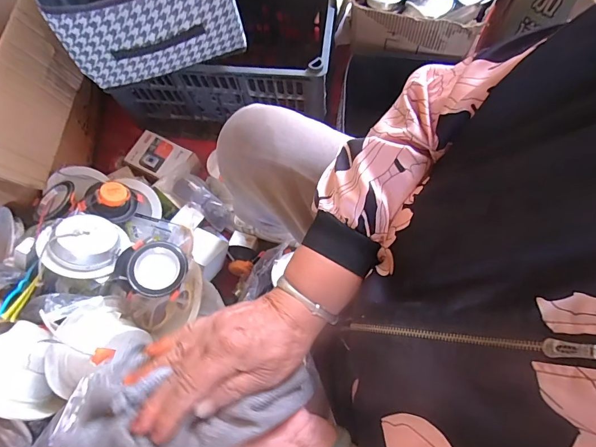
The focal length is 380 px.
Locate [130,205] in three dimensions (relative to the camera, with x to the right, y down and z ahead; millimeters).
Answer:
(-344, -38, 800)

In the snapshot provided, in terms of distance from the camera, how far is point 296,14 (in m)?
1.036

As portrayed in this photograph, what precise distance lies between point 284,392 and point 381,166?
19.7 cm

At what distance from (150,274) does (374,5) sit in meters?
0.689

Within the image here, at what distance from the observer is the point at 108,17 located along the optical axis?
586mm

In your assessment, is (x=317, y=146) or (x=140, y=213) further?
(x=140, y=213)

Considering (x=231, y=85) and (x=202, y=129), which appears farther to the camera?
(x=202, y=129)

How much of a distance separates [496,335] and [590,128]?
118 mm

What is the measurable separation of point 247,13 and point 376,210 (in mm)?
958

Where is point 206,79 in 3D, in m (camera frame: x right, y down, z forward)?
(-0.191, -0.302, 0.808)

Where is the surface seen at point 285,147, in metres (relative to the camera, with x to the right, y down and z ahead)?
(-0.014, -0.088, 0.444)

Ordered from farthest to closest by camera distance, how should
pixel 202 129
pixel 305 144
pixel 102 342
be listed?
pixel 202 129, pixel 102 342, pixel 305 144

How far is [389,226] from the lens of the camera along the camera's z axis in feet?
1.036

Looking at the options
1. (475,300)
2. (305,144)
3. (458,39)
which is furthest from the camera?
(458,39)

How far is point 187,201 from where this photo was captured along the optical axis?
0.856 m

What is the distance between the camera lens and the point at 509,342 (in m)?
0.199

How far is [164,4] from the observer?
23.82 inches

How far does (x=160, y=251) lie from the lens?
65.9 cm

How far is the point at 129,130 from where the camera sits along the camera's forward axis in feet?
3.275

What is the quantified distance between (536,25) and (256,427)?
35.79 inches

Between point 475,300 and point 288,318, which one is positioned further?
point 288,318

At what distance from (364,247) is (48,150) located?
27.98 inches

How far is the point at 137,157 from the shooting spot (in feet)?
3.024
